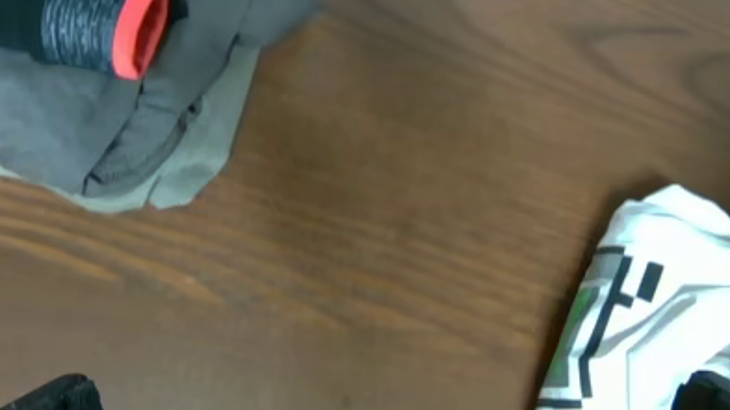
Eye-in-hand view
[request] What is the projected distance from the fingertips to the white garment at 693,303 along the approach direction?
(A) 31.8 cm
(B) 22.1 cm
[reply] (B) 22.1 cm
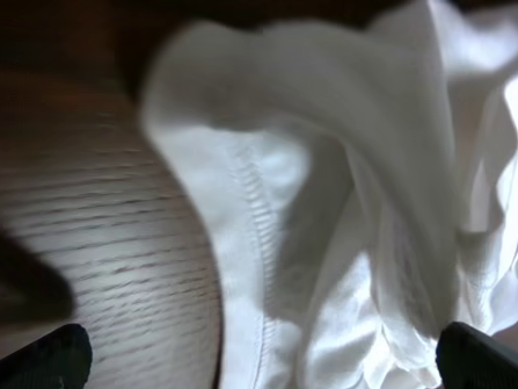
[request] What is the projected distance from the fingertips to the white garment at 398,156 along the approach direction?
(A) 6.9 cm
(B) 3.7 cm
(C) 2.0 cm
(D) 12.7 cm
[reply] (B) 3.7 cm
